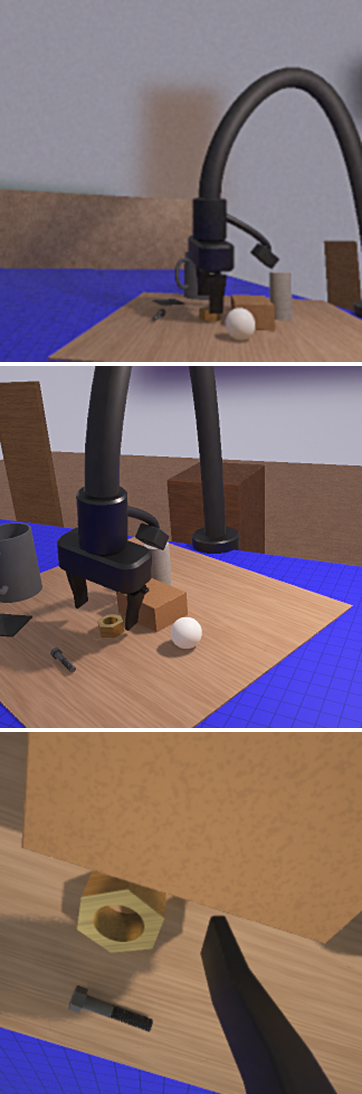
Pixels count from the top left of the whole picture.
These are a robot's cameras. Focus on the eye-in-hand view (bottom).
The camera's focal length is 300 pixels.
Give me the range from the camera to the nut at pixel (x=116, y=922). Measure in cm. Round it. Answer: around 13 centimeters
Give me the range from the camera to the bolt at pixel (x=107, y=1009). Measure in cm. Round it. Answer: around 18 centimeters
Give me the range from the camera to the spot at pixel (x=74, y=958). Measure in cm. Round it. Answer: around 16 centimeters
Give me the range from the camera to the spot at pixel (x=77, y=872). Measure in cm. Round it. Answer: around 12 centimeters
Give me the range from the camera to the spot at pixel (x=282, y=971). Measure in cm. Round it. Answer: around 16 centimeters
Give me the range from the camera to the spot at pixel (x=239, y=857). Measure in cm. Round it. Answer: around 7 centimeters
